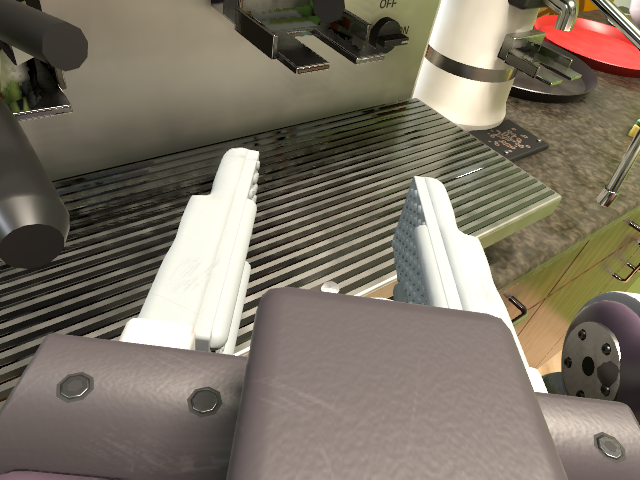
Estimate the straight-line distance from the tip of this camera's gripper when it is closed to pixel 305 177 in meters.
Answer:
0.302

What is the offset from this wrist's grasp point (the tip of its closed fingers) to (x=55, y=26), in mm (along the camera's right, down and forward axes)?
(-89, -56, -4)

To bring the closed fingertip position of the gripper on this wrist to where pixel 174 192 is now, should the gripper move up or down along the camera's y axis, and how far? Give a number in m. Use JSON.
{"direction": "up", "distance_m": 0.028}

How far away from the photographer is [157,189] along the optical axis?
41.4 cm

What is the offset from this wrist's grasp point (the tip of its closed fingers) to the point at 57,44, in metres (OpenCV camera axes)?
(-0.090, -0.051, -0.001)

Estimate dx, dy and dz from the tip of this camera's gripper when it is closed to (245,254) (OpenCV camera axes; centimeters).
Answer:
(-2.1, 1.7, -4.7)

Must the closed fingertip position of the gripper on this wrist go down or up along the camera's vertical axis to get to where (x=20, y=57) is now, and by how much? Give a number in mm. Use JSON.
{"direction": "up", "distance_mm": 71}

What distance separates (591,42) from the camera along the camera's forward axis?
4.110 ft

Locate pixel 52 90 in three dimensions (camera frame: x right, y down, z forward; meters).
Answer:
(-0.141, -0.079, 0.250)

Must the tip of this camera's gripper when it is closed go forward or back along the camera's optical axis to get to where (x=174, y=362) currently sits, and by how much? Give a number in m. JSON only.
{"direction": "back", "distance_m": 0.087}

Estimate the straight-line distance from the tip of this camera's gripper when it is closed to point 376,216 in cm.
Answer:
27.5

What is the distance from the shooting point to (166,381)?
68 millimetres

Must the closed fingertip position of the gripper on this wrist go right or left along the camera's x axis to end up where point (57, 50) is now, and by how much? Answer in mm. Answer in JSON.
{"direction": "left", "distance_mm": 91}

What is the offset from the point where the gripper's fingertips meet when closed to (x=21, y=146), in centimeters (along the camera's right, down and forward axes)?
(-10.8, -1.9, 0.8)

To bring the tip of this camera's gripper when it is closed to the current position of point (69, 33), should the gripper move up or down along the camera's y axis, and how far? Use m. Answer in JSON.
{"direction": "up", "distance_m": 0.055}

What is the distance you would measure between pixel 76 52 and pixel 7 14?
0.028 meters

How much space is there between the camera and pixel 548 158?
30.58 inches

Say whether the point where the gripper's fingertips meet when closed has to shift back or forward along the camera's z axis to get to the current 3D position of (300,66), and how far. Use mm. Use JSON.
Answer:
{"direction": "forward", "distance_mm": 158}
